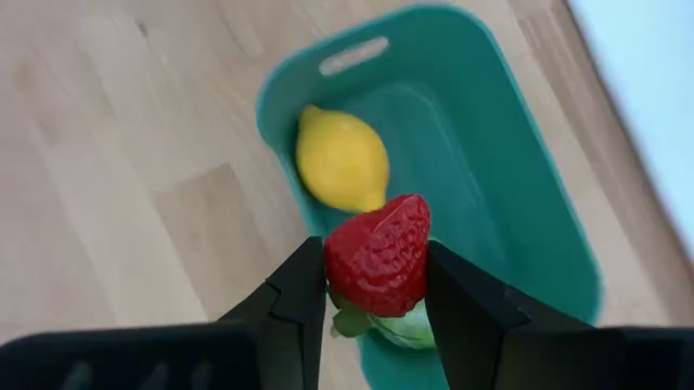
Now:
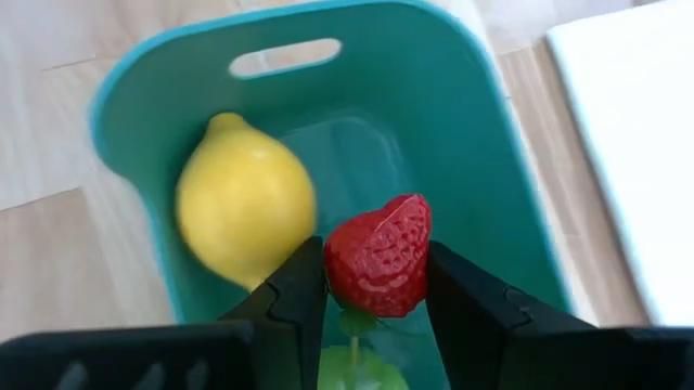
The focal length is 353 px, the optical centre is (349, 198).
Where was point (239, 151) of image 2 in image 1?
[329, 125]
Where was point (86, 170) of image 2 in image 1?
[227, 152]
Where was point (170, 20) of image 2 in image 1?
[265, 39]
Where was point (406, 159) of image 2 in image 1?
[446, 117]
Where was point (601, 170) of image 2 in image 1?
[620, 104]
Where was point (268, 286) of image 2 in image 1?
on the gripper
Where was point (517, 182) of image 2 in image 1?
[523, 122]
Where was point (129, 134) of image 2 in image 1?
[267, 123]
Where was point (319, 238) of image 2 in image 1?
on the gripper
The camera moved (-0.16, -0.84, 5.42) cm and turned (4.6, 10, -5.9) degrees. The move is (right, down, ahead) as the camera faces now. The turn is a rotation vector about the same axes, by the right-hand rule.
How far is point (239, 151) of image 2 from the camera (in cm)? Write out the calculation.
In image 1: (329, 125)
Lens distortion: small
Without the rotation = (329, 125) rotated by (-4.6, -10, 5.9) degrees = (273, 148)
Shift in x = 273 - 239 = 34 px
Pixels from centre = 273 - 349 = -76 px
Depth = (focal length · move right - pixels from centre · move ahead) / shift = (353 · (-0.16) - (-76) · 5.42) / 34 = (-56.48 - (-411.92)) / 34 = 355.44 / 34 = 10.5 cm
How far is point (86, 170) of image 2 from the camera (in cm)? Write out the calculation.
In image 1: (227, 152)
Lens distortion: small
Without the rotation = (227, 152) rotated by (-4.6, -10, 5.9) degrees = (159, 162)
Shift in x = 159 - 86 = 73 px
Pixels from centre = 159 - 349 = -190 px
Depth = (focal length · move right - pixels from centre · move ahead) / shift = (353 · (-0.16) - (-190) · 5.42) / 73 = (-56.48 - (-1029.8)) / 73 = 973.32 / 73 = 13.3 cm
